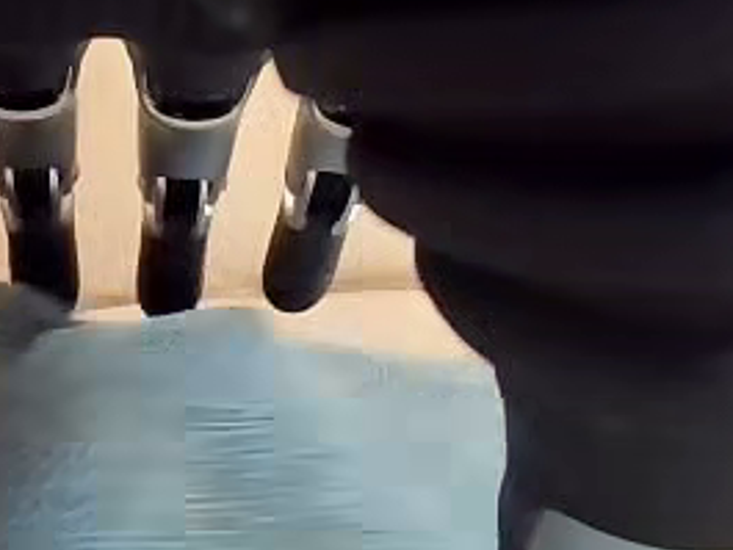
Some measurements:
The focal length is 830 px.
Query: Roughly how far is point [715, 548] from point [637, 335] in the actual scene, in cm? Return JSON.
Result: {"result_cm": 2.4}
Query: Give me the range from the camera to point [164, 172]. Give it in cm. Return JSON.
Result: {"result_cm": 15.1}
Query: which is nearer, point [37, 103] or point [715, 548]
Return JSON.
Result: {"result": "point [715, 548]"}
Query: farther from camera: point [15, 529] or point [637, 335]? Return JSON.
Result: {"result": "point [15, 529]"}
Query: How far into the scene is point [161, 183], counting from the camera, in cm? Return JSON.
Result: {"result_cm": 15.5}
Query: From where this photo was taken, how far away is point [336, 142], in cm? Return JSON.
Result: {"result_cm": 15.2}
